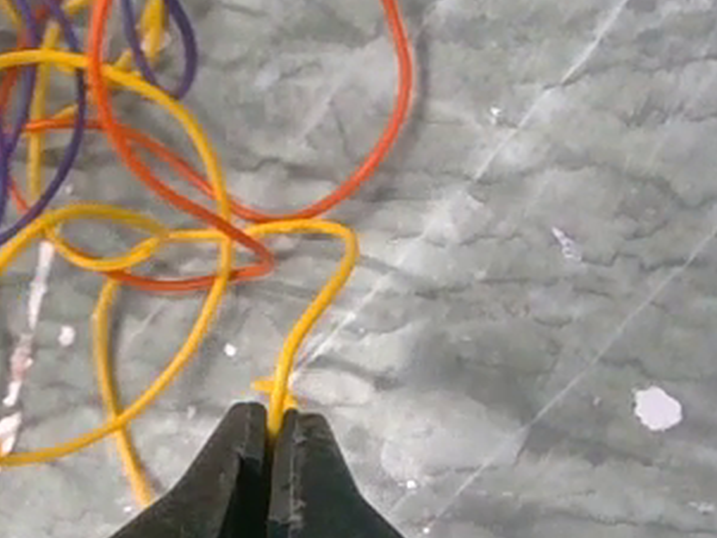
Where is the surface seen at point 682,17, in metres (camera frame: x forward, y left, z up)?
(0.163, -0.050, 0.039)

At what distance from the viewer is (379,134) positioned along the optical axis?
18.0cm

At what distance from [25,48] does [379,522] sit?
0.133 m

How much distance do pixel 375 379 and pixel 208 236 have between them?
41 mm

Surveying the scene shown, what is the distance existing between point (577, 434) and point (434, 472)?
0.026m

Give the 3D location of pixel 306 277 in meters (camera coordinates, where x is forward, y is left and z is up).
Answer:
(0.186, 0.010, -0.002)

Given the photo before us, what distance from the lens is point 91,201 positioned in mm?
199

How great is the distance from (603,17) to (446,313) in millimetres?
54

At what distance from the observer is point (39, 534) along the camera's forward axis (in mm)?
208

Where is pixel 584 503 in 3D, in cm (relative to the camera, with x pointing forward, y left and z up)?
(17.1, -3.7, -3.9)

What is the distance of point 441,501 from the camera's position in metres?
0.179

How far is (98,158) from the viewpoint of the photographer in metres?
0.198

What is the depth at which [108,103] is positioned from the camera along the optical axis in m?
0.179

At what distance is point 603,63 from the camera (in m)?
0.167

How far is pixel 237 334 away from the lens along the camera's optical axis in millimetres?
191

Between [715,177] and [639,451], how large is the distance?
4.5 cm

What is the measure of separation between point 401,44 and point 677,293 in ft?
0.199

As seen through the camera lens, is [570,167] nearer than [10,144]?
Yes

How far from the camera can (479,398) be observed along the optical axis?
0.176 metres
